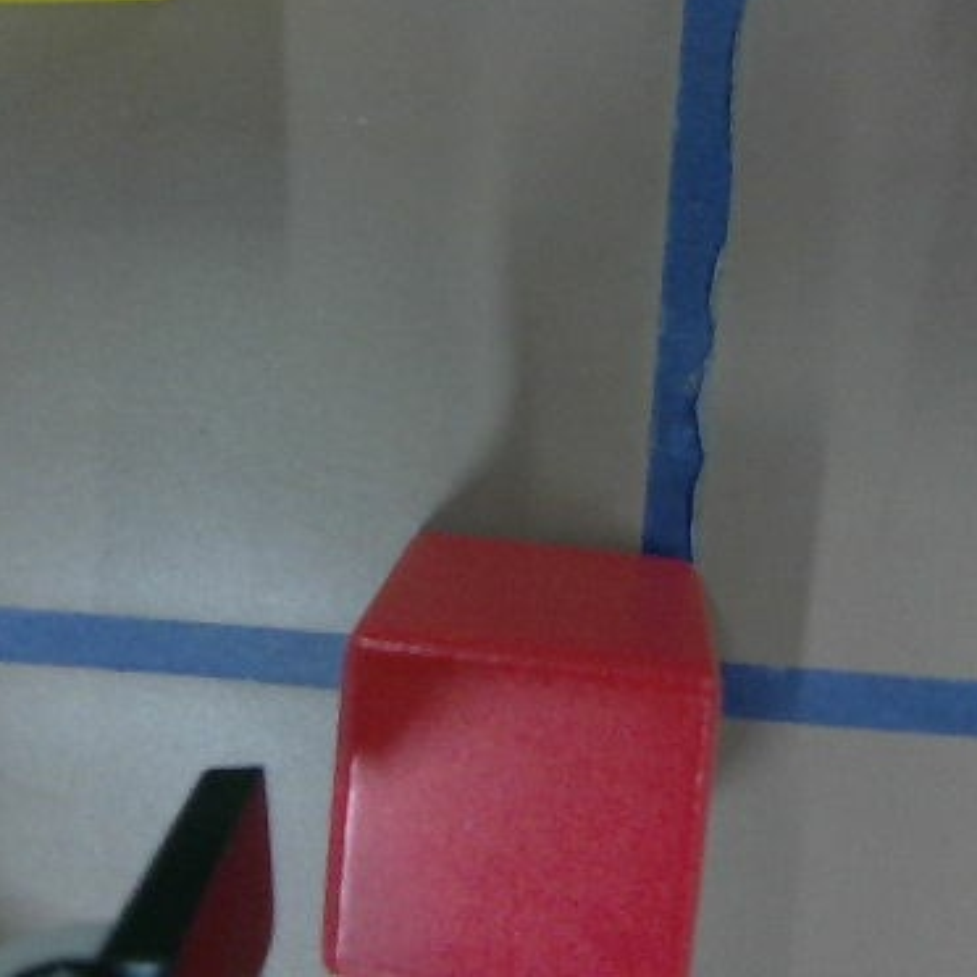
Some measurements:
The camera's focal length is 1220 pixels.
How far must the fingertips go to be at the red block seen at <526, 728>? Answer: 16 millimeters
